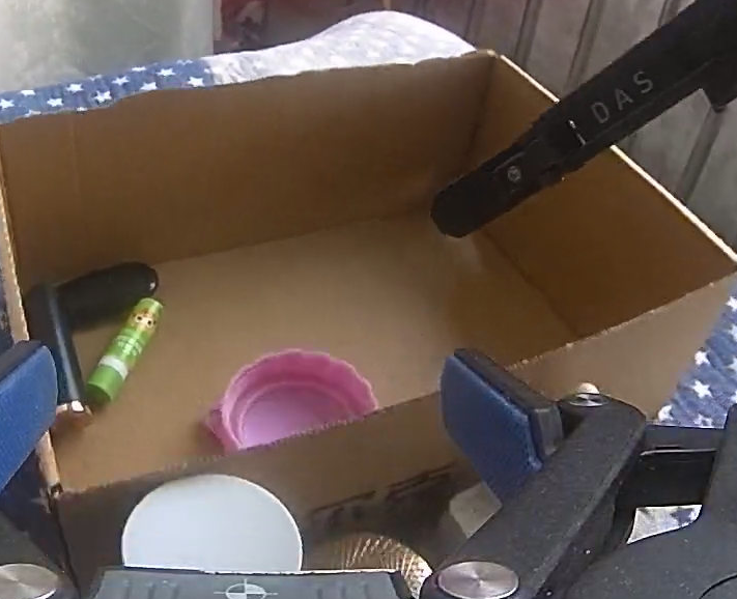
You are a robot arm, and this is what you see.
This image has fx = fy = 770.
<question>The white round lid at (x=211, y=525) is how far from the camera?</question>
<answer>Around 210 mm.</answer>
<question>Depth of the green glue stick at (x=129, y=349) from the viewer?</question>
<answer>364 mm from the camera.</answer>
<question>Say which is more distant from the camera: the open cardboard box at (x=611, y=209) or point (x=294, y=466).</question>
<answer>That's the open cardboard box at (x=611, y=209).</answer>
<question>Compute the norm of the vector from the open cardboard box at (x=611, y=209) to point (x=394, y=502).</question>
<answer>~195 mm</answer>
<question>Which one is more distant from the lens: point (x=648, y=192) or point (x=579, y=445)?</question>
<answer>Point (x=648, y=192) lies farther out.</answer>
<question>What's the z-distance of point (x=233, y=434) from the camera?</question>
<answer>Depth: 344 mm.</answer>
